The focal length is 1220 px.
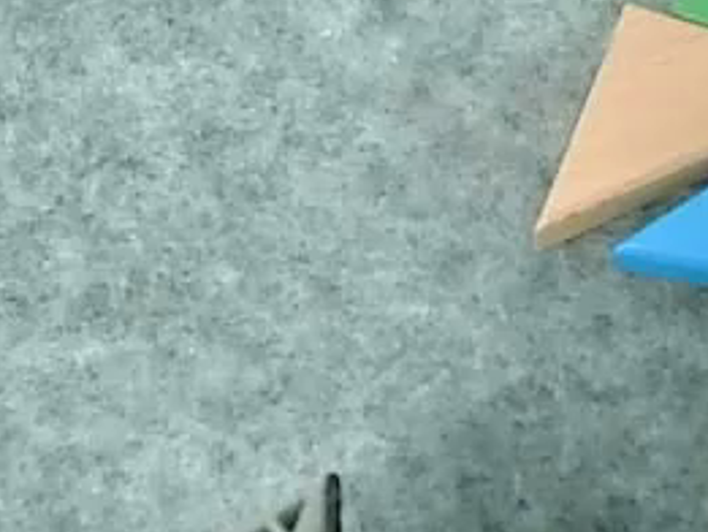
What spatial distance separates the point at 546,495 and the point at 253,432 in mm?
37

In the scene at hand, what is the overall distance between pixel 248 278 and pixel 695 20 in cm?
6.5

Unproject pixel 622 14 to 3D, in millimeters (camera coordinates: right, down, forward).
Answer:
(36, -33, 162)

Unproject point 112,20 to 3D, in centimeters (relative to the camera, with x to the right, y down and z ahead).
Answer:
(-3.3, -3.4, 17.5)

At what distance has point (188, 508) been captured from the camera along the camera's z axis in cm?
15.0

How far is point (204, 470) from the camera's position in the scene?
5.94 inches

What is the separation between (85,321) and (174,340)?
0.040 ft

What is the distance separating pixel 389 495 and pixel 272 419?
0.057 feet

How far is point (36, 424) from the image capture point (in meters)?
0.157

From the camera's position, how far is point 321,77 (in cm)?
16.6

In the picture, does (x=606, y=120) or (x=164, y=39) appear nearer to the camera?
(x=606, y=120)

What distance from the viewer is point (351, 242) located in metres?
0.158

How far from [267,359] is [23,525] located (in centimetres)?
3.6

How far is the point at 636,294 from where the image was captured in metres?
0.148

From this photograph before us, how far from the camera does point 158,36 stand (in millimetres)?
173

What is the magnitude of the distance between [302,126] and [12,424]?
53mm

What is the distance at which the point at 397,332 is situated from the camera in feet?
0.500

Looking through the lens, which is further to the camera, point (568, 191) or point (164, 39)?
point (164, 39)

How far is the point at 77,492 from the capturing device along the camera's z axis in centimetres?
15.3

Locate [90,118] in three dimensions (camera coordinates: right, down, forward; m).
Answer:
(-0.035, -0.020, 0.170)
